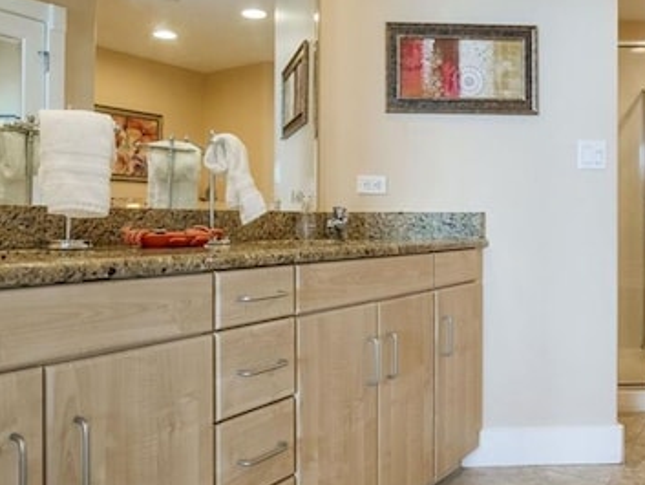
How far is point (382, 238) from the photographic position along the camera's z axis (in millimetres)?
2332

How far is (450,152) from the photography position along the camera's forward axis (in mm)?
2353

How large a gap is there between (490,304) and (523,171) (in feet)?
1.81

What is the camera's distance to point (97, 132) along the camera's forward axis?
1.41 m

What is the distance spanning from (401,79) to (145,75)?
1.01 metres

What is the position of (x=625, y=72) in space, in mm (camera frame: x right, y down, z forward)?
(1720, -964, 3276)

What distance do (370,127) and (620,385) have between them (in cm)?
195

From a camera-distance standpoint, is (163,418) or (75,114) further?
(75,114)

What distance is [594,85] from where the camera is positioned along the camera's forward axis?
2.33 m

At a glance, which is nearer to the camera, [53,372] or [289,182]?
[53,372]

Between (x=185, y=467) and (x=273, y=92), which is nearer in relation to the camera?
(x=185, y=467)

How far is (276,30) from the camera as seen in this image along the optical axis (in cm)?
221

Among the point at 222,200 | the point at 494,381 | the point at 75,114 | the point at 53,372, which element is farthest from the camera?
the point at 494,381

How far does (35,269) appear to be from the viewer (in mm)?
916

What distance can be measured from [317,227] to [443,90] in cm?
74

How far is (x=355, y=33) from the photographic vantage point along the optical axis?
234 cm

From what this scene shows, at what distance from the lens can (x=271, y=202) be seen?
2.23 meters

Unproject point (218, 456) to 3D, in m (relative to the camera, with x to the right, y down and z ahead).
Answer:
(-0.21, 0.43, 1.21)

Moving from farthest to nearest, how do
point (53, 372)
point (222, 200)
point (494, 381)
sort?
point (494, 381) → point (222, 200) → point (53, 372)

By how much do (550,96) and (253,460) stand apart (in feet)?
6.01

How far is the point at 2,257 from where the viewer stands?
1333mm

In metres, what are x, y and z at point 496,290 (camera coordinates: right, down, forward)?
(0.70, 0.19, 2.36)

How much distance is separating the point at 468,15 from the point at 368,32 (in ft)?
1.35
